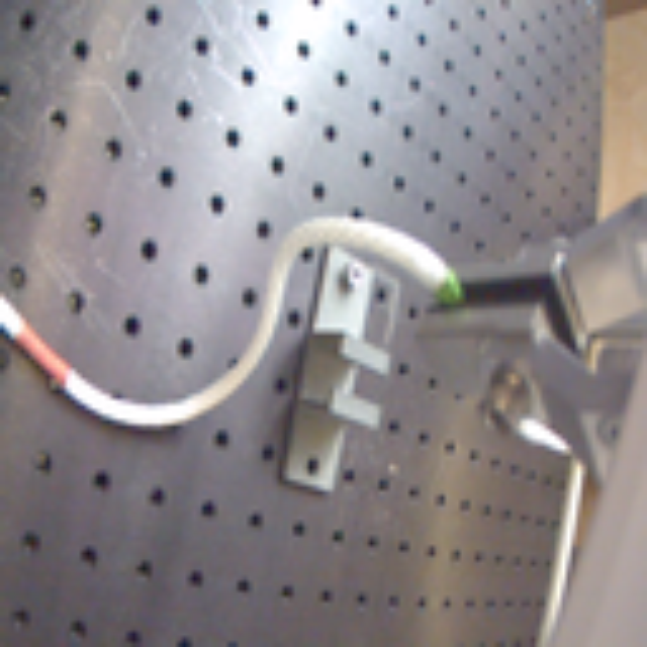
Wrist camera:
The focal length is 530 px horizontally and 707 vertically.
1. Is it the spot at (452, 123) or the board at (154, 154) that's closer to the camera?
the board at (154, 154)
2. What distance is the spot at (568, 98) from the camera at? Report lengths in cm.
~40.5 cm
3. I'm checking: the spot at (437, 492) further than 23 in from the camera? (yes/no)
no
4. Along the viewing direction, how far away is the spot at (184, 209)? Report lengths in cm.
~21.9 cm
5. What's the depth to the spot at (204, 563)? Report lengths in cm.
~22.6 cm
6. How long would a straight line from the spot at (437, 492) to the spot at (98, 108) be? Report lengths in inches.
~9.6 in
